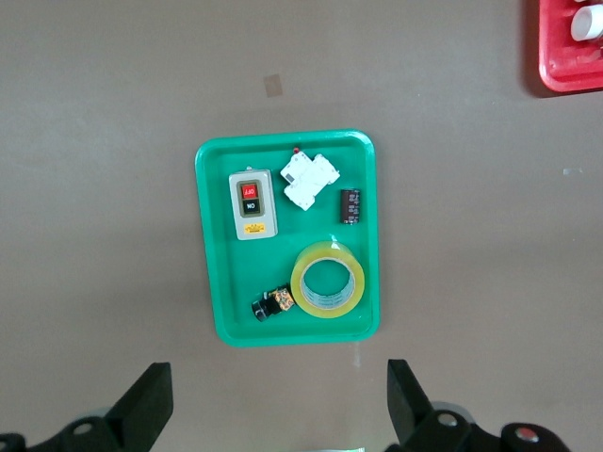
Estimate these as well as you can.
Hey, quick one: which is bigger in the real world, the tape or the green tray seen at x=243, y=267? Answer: the green tray
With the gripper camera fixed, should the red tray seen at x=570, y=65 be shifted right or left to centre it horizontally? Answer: left
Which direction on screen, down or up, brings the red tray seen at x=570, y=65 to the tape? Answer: down
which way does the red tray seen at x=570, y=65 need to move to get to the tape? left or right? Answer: left
